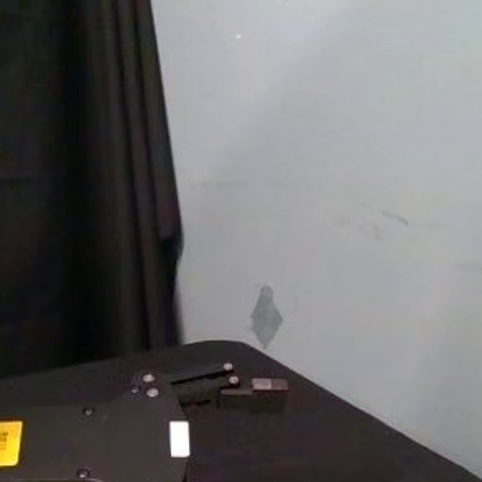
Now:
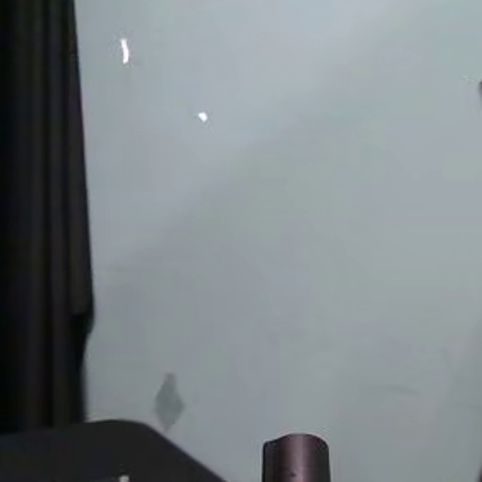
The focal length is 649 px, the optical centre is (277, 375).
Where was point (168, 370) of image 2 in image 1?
[262, 282]
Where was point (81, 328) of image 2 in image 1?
[171, 252]
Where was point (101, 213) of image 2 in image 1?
[181, 126]
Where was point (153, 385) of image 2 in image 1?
[248, 302]
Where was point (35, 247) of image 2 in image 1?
[118, 169]
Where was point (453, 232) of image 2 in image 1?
out of view
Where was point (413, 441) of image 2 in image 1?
out of view
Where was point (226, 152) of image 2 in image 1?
[310, 29]
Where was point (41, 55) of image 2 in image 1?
out of view
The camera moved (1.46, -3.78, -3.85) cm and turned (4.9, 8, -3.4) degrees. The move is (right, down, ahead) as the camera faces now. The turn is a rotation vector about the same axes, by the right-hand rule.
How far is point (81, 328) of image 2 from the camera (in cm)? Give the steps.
In image 1: (171, 252)
Lens distortion: small
With the camera's turn undone = (171, 252) rotated by (-4.9, -8, 3.4) degrees = (83, 297)
Shift in y = 297 - 328 = -31 px
Pixels from centre = 297 - 375 = -78 px
Depth = (focal length * move down - pixels from centre * move ahead) / shift = (649 * (-3.78) - (-78) * (-3.85)) / (-31) = (-2453.22 - 300.3) / (-31) = -2753.52 / (-31) = 88.8 cm
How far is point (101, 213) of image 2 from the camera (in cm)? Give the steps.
In image 1: (181, 126)
Lens distortion: small
With the camera's turn undone = (181, 126) rotated by (-4.9, -8, 3.4) degrees = (104, 174)
Shift in y = 174 - 213 = -39 px
Pixels from centre = 174 - 375 = -201 px
Depth = (focal length * move down - pixels from centre * move ahead) / shift = (649 * (-3.78) - (-201) * (-3.85)) / (-39) = (-2453.22 - 773.85) / (-39) = -3227.07 / (-39) = 82.7 cm
